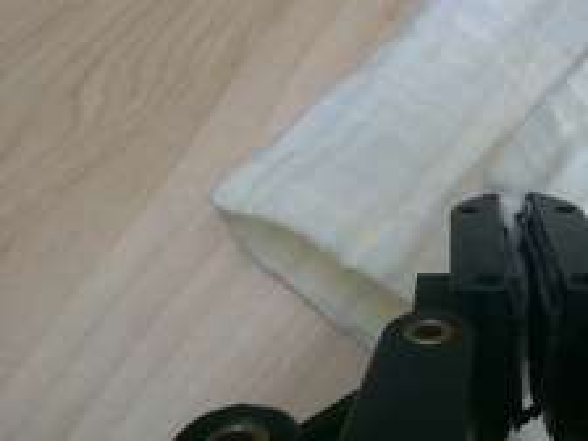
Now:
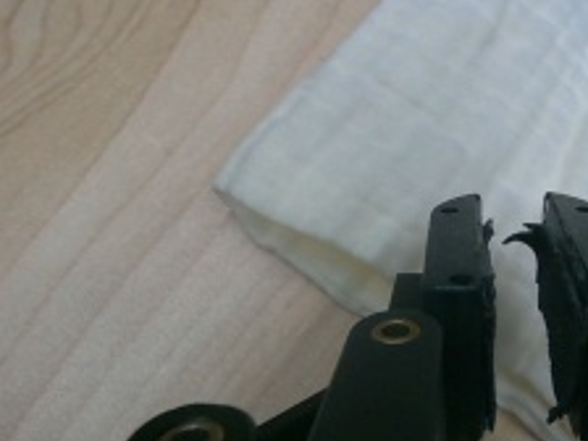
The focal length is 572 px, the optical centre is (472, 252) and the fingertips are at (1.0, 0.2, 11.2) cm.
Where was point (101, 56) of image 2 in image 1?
[151, 117]
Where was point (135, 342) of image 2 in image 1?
[169, 364]
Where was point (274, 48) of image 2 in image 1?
[297, 109]
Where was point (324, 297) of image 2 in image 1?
[330, 325]
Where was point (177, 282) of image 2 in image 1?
[206, 312]
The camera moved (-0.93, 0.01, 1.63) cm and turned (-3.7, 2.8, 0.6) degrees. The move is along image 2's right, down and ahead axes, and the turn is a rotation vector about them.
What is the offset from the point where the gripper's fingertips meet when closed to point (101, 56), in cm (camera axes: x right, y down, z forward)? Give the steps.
In image 1: (151, 117)
Lens distortion: small
With the camera's turn undone = (151, 117) rotated by (3.7, -2.8, -0.6) degrees = (105, 76)
Disparity in y = 76 - 56 = 20 px
Pixels from centre = 76 - 252 = -176 px
Depth = (focal length * move down - pixels from centre * move ahead) / disparity = (572 * 0.01 - (-176) * 1.63) / 20 = (5.72 - (-286.88)) / 20 = 292.6 / 20 = 14.6 cm
Right of the camera ≈ -9.6 cm
Down from the camera ≈ -5.1 cm
Offset = (right, down, depth) - fingertips = (-9.6, -5.1, 14.6) - (1.0, 0.2, 11.2) = (-10.6, -5.3, 3.4) cm
Would the fingertips close on that exact spot? no
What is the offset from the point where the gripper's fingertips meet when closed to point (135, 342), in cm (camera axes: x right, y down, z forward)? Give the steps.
In image 1: (169, 364)
Lens distortion: small
With the camera's turn undone = (169, 364) rotated by (3.7, -2.8, -0.6) degrees = (137, 332)
Disparity in y = 332 - 342 = -10 px
Pixels from centre = 332 - 252 = 80 px
Depth = (focal length * move down - pixels from centre * move ahead) / disparity = (572 * 0.01 - 80 * 1.63) / (-10) = (5.72 - 130.4) / (-10) = -124.68 / (-10) = 12.5 cm
Right of the camera = (x - centre x) * depth / focal length = (135 - 472) * 12.5 / 572 = -7.4 cm
Down from the camera = (y - centre y) * depth / focal length = (342 - 252) * 12.5 / 572 = 2.0 cm
Offset = (right, down, depth) - fingertips = (-7.4, 2.0, 12.5) - (1.0, 0.2, 11.2) = (-8.4, 1.8, 1.3) cm
Would the fingertips close on that exact spot? no
